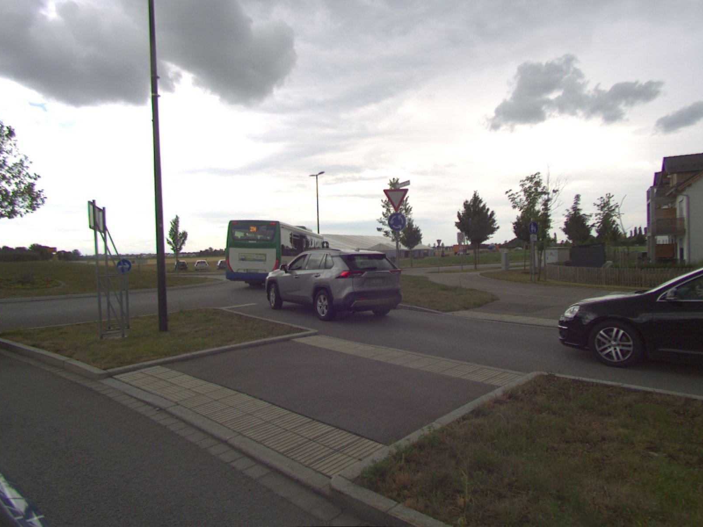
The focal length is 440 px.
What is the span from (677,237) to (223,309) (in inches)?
1575

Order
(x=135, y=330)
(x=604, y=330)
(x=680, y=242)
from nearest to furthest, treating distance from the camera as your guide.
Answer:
(x=604, y=330) → (x=135, y=330) → (x=680, y=242)

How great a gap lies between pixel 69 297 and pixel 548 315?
616 inches

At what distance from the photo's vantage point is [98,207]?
8343 mm

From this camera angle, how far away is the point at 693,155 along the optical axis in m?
37.2

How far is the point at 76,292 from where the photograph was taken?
55.9 feet

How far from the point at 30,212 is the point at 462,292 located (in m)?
24.1

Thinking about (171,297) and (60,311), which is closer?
(60,311)

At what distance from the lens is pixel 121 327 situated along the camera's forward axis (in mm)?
8871

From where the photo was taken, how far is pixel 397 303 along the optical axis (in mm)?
9719

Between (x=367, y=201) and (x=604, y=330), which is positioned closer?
(x=604, y=330)

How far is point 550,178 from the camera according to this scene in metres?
23.4

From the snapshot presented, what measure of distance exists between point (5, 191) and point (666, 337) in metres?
29.8

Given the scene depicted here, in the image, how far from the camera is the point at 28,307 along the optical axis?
43.2 feet

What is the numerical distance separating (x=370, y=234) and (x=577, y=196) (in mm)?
31846

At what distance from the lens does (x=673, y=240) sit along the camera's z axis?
40076mm

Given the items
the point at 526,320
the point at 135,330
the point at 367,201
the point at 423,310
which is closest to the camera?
the point at 135,330

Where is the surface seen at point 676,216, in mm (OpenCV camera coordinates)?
(27074, -3790, 36729)

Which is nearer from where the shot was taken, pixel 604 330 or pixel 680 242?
pixel 604 330

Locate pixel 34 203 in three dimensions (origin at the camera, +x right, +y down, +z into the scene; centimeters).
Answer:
(-1671, -309, 2298)

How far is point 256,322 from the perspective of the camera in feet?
30.1

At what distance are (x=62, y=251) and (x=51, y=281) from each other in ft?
121

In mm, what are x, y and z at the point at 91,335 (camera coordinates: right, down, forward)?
(-4811, 1286, 8053)
